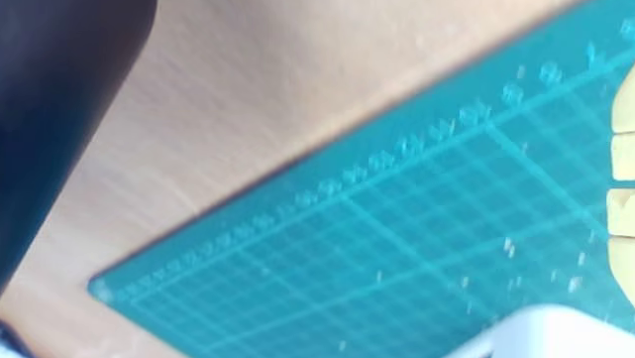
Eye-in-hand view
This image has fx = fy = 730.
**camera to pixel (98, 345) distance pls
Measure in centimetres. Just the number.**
50.0

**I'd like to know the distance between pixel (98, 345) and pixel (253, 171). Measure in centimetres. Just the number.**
23.5

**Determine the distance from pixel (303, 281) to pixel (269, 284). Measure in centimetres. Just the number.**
2.1

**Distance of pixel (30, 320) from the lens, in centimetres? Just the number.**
49.6

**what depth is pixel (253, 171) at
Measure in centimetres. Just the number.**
34.2

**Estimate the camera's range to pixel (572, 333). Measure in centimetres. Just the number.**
34.8

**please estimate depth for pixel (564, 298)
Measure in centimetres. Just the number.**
35.3

